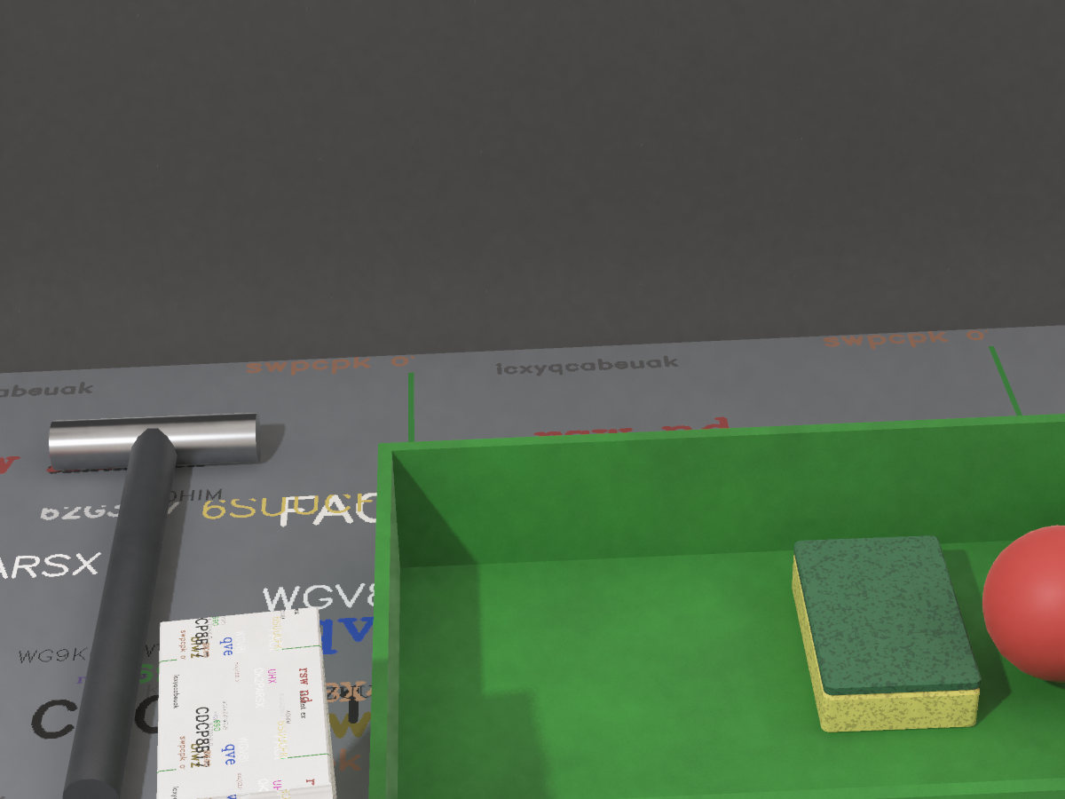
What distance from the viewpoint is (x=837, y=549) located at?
3.521 ft

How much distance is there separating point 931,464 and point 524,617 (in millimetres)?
215

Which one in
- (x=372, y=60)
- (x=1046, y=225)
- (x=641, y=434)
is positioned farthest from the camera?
(x=1046, y=225)

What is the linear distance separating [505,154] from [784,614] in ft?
1.198

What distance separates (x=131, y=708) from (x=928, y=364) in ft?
1.667

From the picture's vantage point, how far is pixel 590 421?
122.6 cm

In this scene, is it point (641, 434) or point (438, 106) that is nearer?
point (641, 434)

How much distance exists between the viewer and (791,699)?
102.7 cm

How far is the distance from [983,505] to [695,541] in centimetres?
14.5

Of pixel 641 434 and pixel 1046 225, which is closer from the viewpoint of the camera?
pixel 641 434

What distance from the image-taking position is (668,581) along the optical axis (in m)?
1.102

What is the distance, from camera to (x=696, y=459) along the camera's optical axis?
108.7 cm

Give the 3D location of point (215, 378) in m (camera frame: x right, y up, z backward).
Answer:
(-0.182, 0.012, -1.271)

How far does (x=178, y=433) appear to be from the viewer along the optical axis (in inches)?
46.59

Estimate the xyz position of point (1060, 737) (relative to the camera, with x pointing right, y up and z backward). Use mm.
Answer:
(238, -153, -1001)

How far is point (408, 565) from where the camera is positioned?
3.659 feet

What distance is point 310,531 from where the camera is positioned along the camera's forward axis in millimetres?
1148
